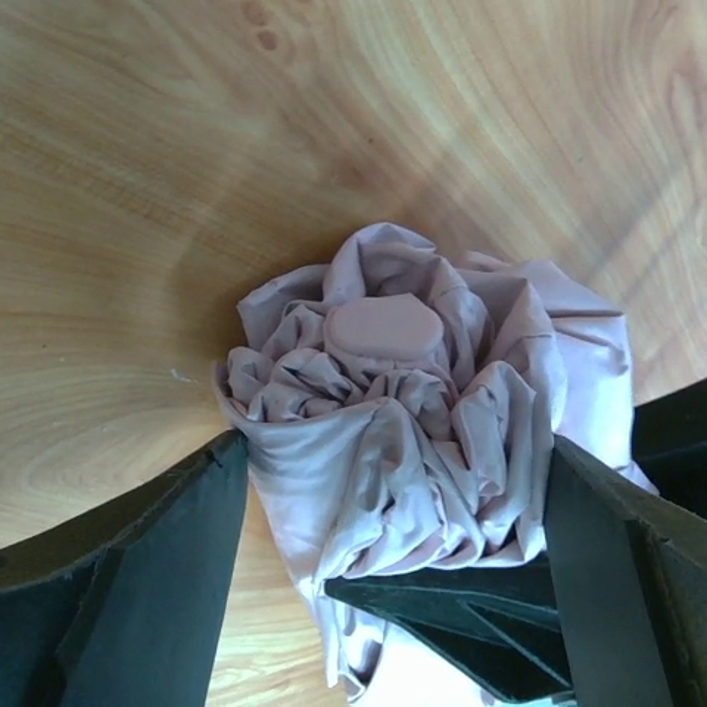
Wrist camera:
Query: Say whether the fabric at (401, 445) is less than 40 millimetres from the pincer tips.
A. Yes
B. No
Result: A.
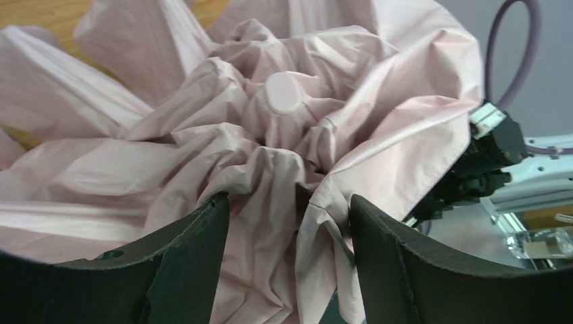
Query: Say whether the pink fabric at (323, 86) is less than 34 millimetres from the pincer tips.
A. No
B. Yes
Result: A.
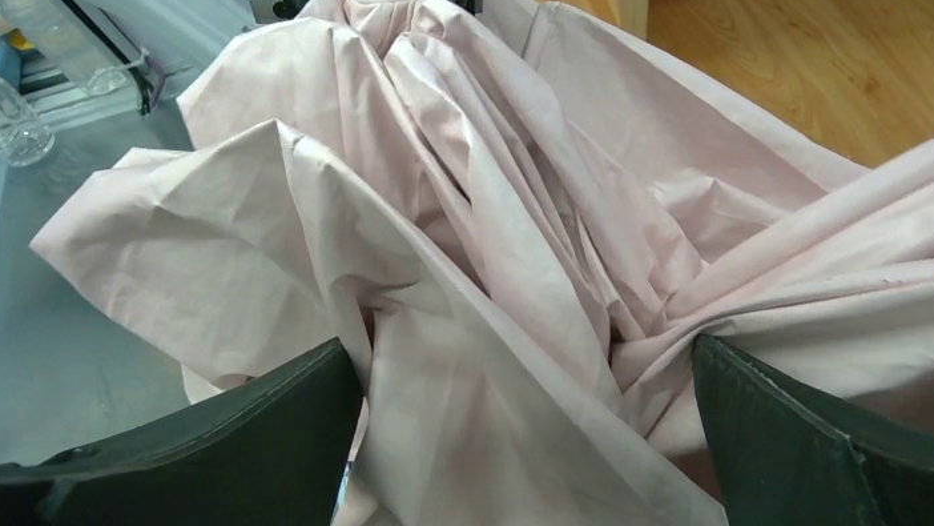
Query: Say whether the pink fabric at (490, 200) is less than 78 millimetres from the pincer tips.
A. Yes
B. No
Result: A.
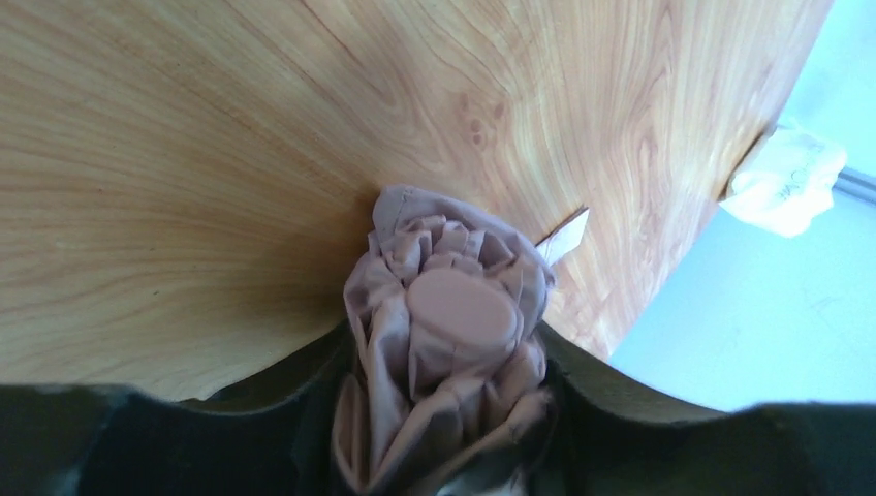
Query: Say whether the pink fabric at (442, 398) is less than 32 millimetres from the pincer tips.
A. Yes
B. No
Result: B.
